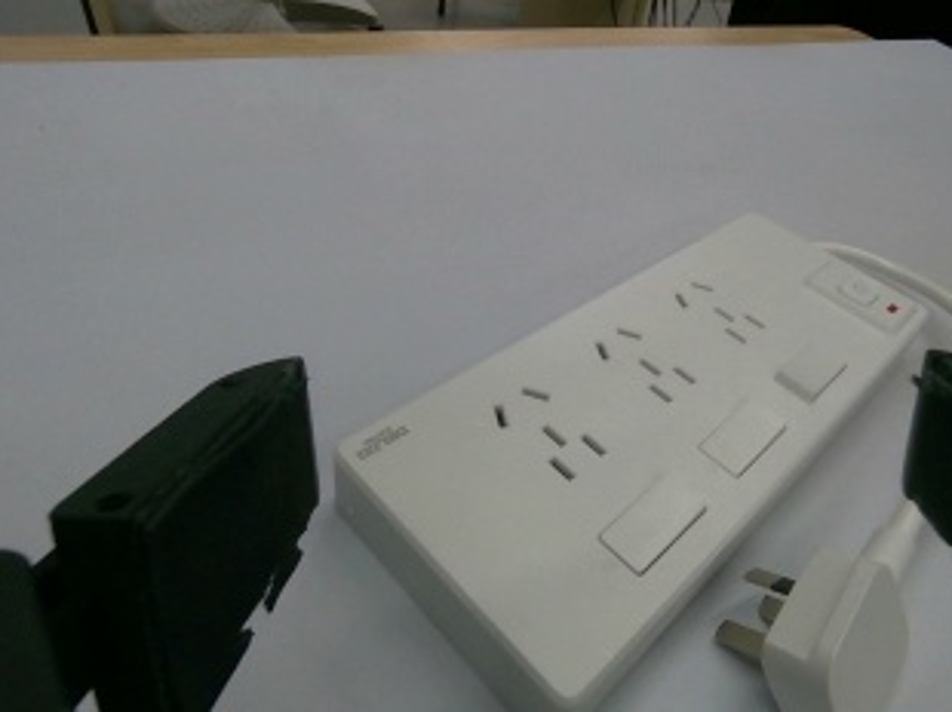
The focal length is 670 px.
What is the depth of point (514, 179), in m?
0.333
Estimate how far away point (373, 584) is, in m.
0.172
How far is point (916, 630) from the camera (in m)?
0.184
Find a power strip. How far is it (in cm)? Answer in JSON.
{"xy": [560, 489], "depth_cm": 17.2}
